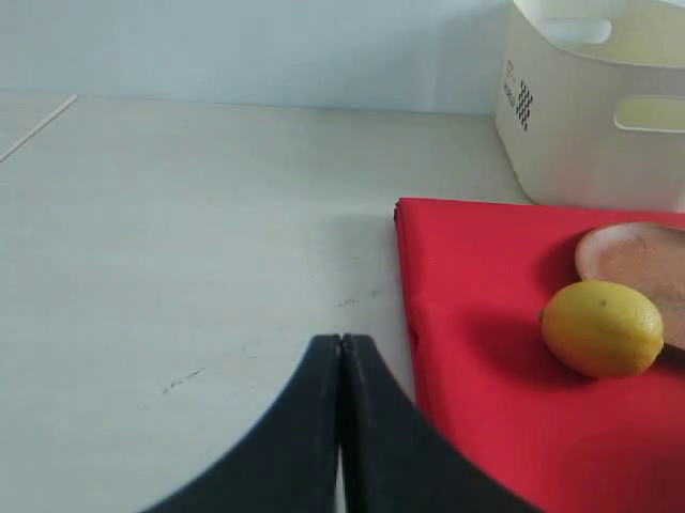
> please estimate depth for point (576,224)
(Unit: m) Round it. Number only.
0.43
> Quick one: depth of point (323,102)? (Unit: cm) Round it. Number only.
67
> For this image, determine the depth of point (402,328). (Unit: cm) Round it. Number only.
37
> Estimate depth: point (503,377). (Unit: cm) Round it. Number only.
31
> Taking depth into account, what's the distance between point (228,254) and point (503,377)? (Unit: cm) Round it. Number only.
23
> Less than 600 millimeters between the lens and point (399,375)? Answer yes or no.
yes
